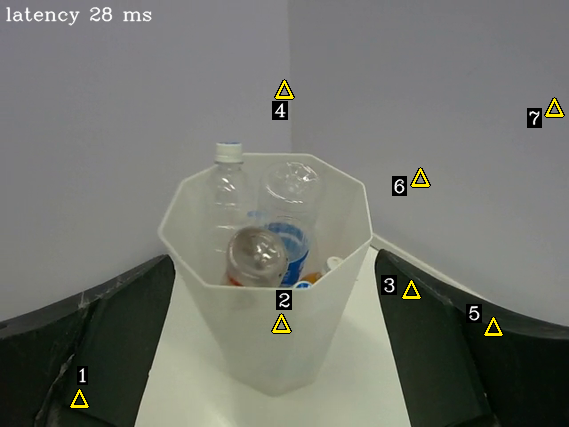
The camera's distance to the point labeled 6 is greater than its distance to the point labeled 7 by 18.8cm.
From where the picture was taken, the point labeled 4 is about 70.8cm away.
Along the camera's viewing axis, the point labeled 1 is 8.3cm out.
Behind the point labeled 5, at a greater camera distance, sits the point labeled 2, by 25.7cm.
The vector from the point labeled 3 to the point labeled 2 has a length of 23.9cm.
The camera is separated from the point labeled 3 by 10.6cm.
